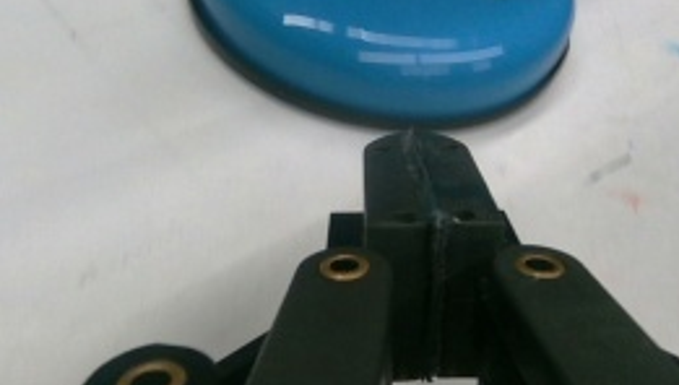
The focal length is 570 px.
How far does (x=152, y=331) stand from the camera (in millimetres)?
131

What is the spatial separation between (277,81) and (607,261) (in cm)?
11.3

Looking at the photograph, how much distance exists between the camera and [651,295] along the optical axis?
152mm

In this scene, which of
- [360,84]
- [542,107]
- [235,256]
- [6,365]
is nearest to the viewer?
[6,365]

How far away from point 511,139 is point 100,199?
124 mm

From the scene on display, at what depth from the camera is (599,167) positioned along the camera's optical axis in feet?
0.589

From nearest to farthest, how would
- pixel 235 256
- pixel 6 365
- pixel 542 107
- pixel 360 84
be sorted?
1. pixel 6 365
2. pixel 235 256
3. pixel 360 84
4. pixel 542 107

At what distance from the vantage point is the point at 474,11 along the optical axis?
18.3cm

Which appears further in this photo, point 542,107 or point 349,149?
point 542,107

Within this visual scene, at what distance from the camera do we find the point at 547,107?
0.640 feet

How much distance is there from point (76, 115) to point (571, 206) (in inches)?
5.83

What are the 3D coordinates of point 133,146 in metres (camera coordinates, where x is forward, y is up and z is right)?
(0.163, 0.013, -0.057)

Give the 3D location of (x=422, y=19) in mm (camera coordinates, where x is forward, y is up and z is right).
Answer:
(177, 54, 26)

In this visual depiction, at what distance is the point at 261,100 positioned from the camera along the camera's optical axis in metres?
0.181

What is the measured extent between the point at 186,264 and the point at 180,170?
0.099 feet

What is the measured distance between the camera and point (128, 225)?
148mm

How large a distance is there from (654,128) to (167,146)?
0.164 m

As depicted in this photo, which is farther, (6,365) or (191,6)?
(191,6)

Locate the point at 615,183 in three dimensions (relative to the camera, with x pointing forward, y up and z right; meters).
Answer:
(0.177, 0.003, 0.089)

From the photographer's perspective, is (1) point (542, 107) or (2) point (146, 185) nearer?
(2) point (146, 185)

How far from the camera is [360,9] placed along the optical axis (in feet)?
0.576

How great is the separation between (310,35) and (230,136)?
0.038 m

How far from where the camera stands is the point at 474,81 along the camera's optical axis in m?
0.173
